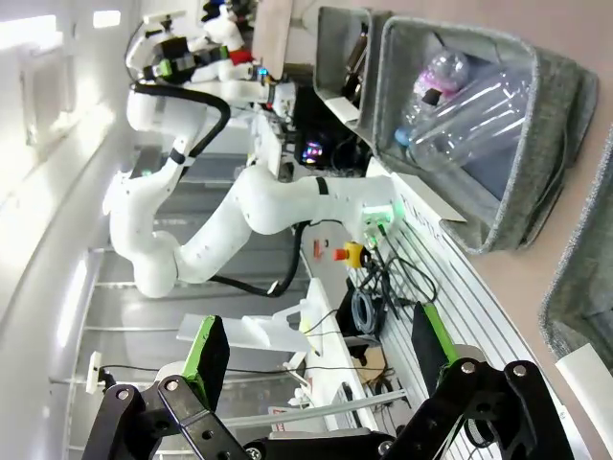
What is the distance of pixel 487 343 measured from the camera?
454 millimetres

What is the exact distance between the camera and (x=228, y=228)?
706 millimetres

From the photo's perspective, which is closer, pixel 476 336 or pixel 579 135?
pixel 579 135

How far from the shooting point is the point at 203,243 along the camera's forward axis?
0.722 m

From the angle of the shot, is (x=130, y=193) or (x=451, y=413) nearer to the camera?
(x=451, y=413)

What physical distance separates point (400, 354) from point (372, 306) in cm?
12.3

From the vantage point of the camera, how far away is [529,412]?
7.0cm

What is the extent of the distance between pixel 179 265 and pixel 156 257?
0.183 ft

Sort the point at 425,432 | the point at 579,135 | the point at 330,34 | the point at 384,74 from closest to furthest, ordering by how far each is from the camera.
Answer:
the point at 425,432 < the point at 579,135 < the point at 384,74 < the point at 330,34

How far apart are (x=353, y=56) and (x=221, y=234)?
0.458 m

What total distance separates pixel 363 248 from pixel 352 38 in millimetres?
463

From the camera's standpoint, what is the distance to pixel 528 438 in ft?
0.215

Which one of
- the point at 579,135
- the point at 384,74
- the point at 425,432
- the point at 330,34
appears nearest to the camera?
the point at 425,432

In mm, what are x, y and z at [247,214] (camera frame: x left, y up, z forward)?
(105, 52, 679)

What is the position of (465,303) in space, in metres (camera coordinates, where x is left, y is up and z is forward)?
(-0.261, -0.099, 0.505)

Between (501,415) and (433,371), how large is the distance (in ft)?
0.100

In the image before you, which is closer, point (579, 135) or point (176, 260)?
point (579, 135)

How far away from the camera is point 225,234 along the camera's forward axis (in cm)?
71.0

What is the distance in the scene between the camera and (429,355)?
0.384ft

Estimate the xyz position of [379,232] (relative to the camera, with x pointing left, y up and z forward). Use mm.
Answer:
(-172, 18, 748)

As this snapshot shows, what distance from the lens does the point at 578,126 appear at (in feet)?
0.735

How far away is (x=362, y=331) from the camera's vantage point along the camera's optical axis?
31.29 inches

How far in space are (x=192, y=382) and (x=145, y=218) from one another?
0.649 m
